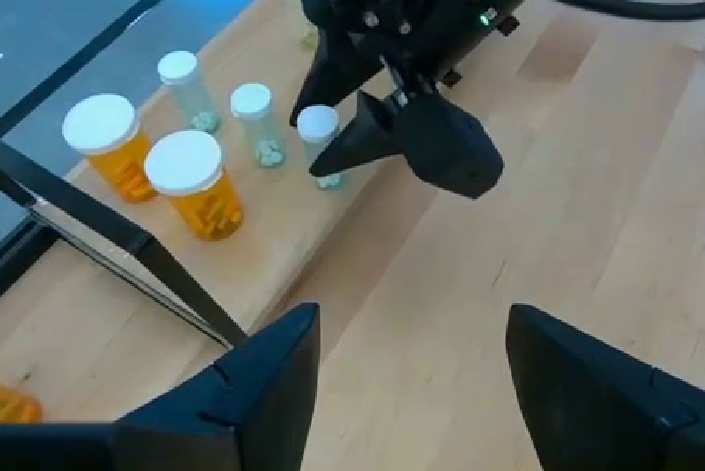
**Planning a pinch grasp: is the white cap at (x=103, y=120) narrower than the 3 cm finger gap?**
No

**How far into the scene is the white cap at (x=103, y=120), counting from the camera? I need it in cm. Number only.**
31.6

